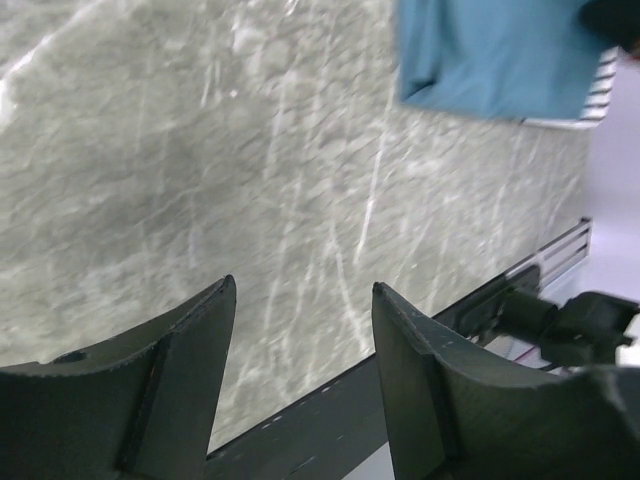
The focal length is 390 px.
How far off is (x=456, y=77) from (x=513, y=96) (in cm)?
6.8

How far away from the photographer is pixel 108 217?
0.221 metres

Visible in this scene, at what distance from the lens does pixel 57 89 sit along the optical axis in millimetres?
195

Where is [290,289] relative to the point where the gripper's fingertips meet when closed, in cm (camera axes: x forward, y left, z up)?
(16.2, 1.6, -2.0)

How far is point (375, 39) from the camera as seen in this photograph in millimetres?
309

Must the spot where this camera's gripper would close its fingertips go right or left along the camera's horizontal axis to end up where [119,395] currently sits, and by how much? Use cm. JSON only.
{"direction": "left", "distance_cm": 2.7}

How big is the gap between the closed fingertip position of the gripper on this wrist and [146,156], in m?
0.139

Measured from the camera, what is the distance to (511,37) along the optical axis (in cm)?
34.3

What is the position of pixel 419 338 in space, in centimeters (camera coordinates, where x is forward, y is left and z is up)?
(9.1, -2.4, -2.2)

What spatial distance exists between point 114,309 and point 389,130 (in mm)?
253

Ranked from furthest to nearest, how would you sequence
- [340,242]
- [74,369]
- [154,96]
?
[340,242] > [154,96] > [74,369]

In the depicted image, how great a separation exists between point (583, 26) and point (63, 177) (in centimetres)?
41.6

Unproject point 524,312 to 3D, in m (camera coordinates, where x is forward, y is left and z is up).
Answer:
(0.487, -0.258, -0.088)

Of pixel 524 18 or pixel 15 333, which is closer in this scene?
pixel 15 333

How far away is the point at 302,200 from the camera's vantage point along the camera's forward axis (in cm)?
30.0

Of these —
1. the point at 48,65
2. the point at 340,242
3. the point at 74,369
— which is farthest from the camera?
the point at 340,242

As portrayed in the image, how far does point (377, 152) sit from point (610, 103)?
48.8cm

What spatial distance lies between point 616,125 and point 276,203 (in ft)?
1.960

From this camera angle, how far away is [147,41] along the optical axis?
21.4cm

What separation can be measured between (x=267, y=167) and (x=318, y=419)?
0.235 m

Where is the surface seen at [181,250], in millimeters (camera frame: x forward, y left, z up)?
(251, 88, -5)

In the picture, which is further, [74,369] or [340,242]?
[340,242]

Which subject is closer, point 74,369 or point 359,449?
point 74,369

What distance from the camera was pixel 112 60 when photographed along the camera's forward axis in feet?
0.676

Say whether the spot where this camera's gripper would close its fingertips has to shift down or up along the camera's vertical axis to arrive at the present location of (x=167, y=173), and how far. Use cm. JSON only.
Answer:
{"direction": "up", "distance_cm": 5.9}

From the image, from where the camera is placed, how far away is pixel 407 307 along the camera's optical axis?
0.116 meters

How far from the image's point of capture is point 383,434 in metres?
0.430
